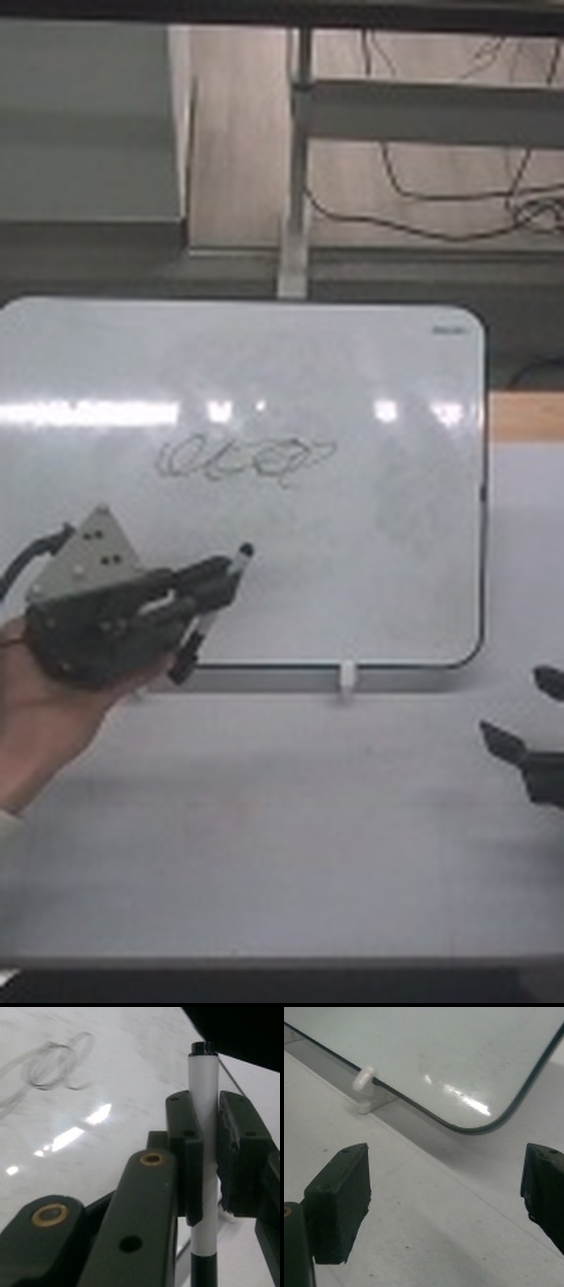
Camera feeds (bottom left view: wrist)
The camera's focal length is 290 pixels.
The spot at pixel (232,1218) sits deeper in the scene than the spot at pixel (15,1027), by 2.0 inches.
The vector from the white marker seen at (203,1097) to the spot at pixel (100,1118) has a length of 5.3 inches.
A straight line from the spot at pixel (242,1225) to the spot at pixel (232,1218) would be 0.5 inches long.
The distance from the camera to the white marker seen at (203,1097) is 4.0 inches.
The distance between the lens and the spot at pixel (100,1118) is 8.9 inches.
The camera is separated from the spot at pixel (237,1075) by 18.9 inches.
